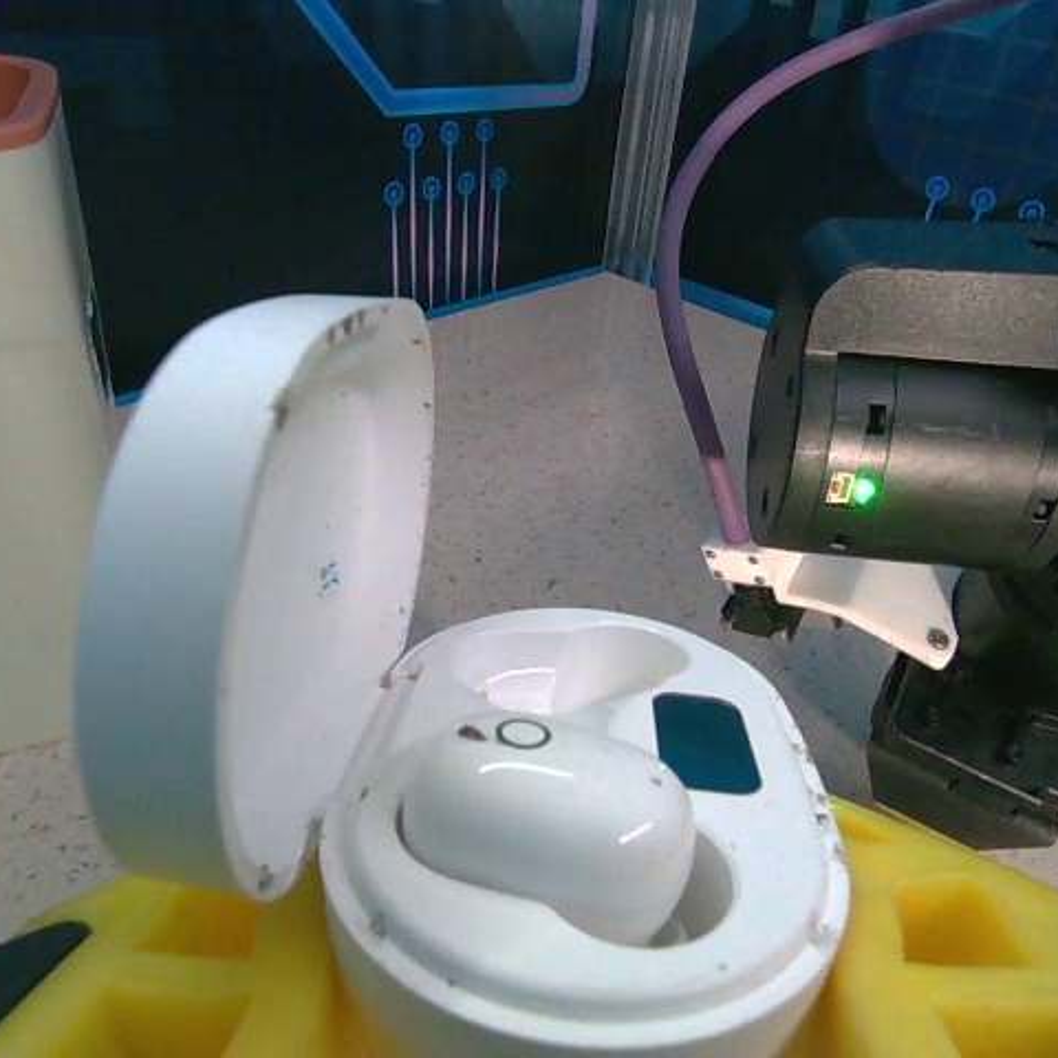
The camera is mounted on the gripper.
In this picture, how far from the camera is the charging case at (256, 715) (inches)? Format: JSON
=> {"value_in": 2.6}
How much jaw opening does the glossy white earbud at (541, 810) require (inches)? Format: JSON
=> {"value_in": 0.5}
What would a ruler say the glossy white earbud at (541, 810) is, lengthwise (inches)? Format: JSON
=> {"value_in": 0.8}
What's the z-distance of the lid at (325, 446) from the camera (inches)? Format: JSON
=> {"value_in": 3.1}
